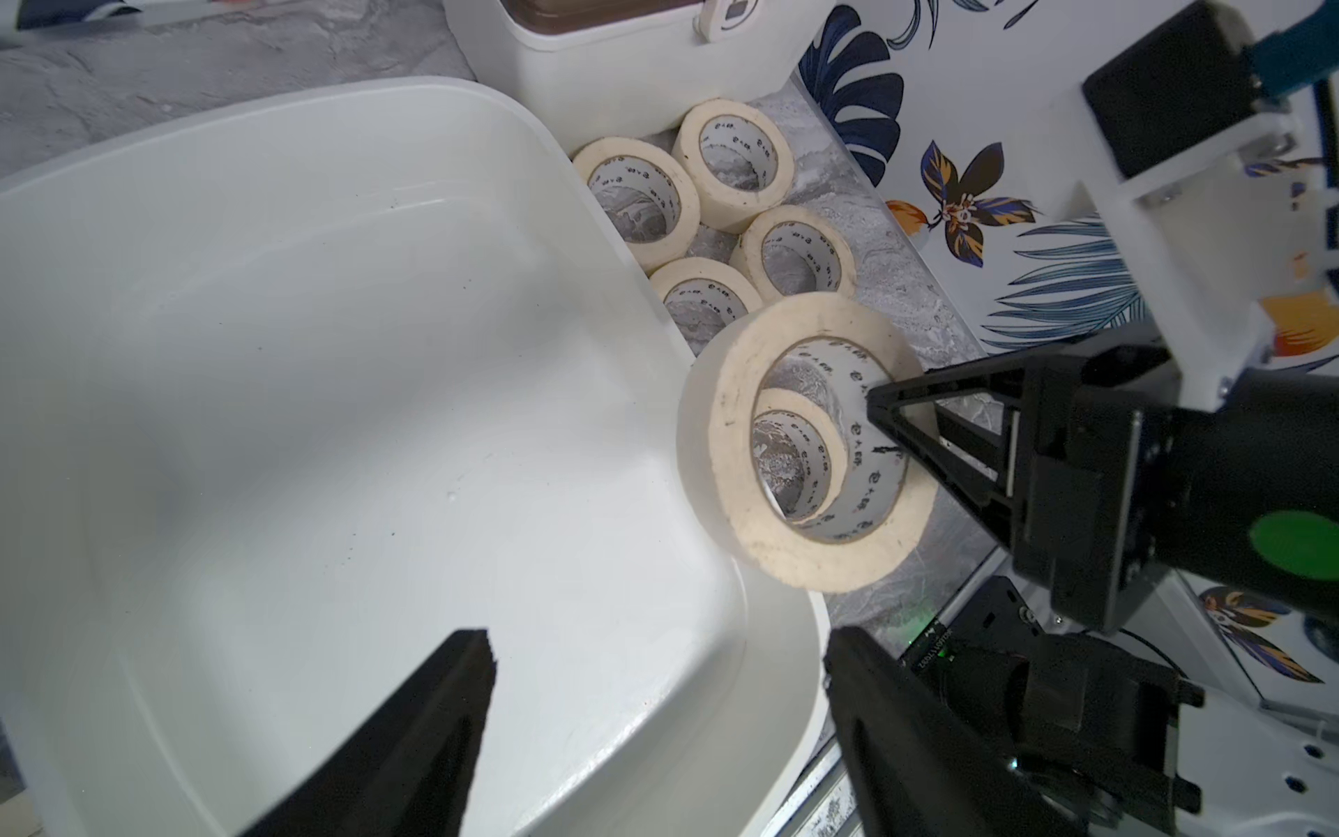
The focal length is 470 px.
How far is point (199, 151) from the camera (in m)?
0.27
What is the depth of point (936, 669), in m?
0.37
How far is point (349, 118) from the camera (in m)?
0.30
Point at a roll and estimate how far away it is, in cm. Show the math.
Pixel: (722, 123)
Endpoints: (709, 100), (758, 213)
Size in the image = sqrt((758 - 709)^2 + (213 - 100)^2) = 123 px
Real size: about 11.7 cm
Distance = focal length * real size / size in the image = 470 * 11.7 / 123 = 44.7 cm
